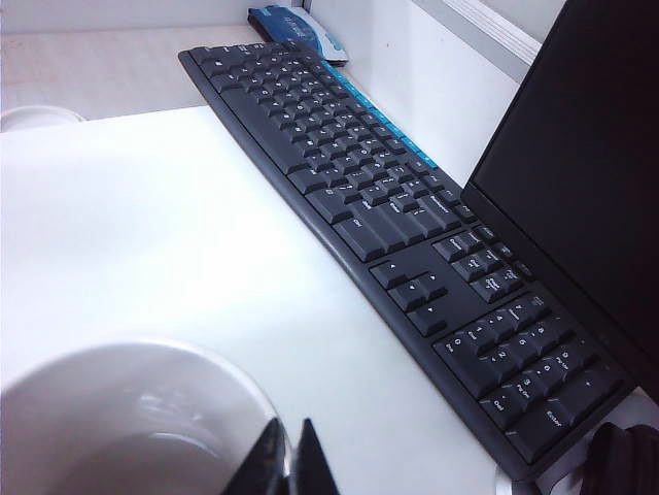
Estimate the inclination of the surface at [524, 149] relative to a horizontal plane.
88°

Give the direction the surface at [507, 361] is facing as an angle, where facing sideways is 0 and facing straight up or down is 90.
88°

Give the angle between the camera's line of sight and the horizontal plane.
47°

